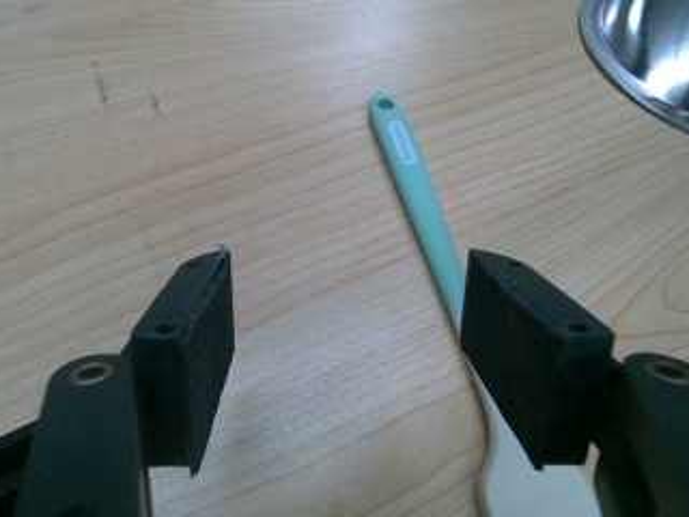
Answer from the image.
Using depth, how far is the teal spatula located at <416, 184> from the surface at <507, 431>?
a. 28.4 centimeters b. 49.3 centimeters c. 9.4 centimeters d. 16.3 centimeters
c.
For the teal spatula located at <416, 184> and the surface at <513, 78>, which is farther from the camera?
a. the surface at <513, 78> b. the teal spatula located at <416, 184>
a.
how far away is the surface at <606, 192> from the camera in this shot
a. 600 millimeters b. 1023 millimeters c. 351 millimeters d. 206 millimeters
d.
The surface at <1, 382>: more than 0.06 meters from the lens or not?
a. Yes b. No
a.
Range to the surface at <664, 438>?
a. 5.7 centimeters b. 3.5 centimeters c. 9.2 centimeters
a.
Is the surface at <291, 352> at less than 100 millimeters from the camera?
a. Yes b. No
b.
